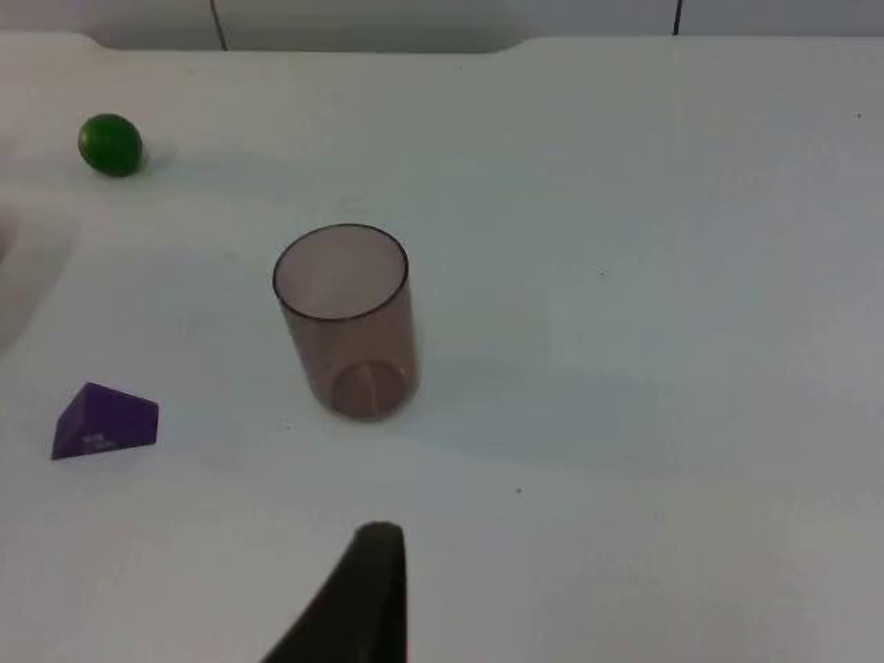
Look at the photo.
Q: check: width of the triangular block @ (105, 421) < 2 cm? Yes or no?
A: no
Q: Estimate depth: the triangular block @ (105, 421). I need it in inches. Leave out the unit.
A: 18.3
